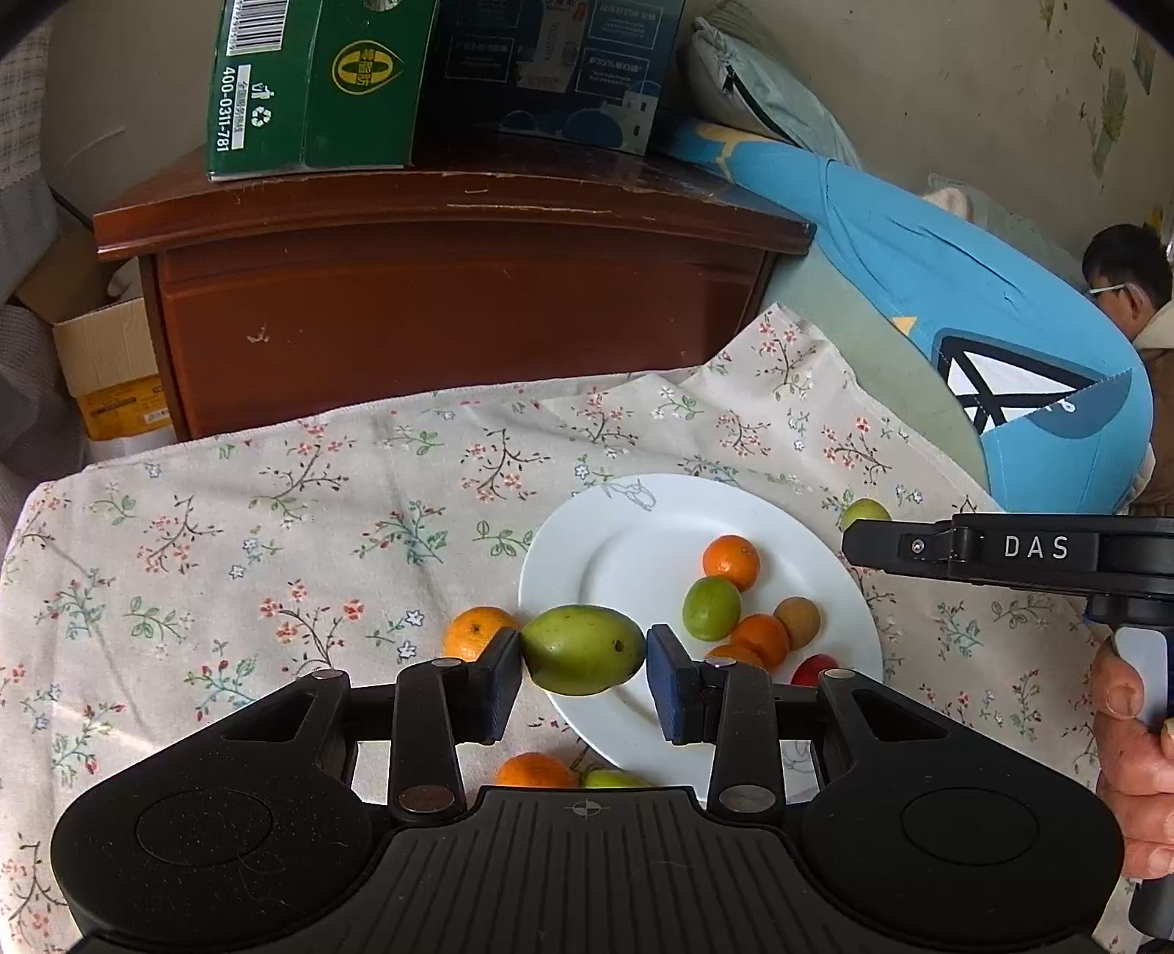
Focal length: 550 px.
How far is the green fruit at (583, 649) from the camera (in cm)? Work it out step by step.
Physical size ≈ 2.5 cm
Opposite edges: (583, 605), (583, 695)
Apparent size = 695 − 605 = 90 px
Distance = focal length × physical size / apparent size = 550 × 2.5 / 90 = 15.3 cm
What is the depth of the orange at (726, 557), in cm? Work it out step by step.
Physical size ≈ 3.2 cm
Opposite edges: (706, 548), (758, 571)
Apparent size = √((758 − 706)² + (571 − 548)²) = 57 px
Distance = focal length × physical size / apparent size = 550 × 3.2 / 57 = 30.9 cm
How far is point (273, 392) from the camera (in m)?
0.304
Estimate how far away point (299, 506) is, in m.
0.276
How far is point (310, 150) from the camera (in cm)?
20.7
